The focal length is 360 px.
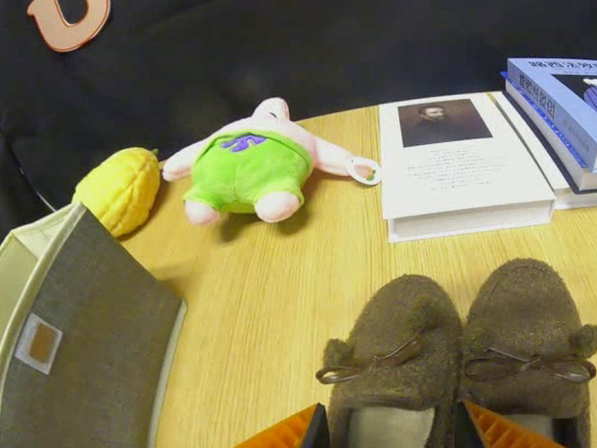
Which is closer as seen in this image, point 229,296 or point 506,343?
point 506,343

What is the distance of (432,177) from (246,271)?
0.767 feet

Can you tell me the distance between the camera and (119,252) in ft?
1.01

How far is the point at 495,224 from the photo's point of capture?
32.2cm

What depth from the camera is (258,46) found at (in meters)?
0.62

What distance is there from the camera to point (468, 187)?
1.078ft

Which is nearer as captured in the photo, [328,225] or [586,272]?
[586,272]

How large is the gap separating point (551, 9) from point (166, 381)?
86.3cm

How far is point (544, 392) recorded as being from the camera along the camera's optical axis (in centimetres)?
12.2

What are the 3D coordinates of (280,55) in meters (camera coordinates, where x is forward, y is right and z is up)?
(0.632, -0.054, 0.372)

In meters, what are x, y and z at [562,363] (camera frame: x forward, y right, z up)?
(0.128, 0.125, -0.077)

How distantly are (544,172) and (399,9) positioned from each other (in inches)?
17.25

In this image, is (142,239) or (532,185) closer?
(532,185)

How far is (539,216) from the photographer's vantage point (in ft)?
0.99

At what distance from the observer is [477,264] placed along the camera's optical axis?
299 mm

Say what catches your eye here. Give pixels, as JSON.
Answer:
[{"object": "grey storage box", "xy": [70, 358]}]

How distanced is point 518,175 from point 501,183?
2.4cm

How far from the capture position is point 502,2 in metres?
0.45
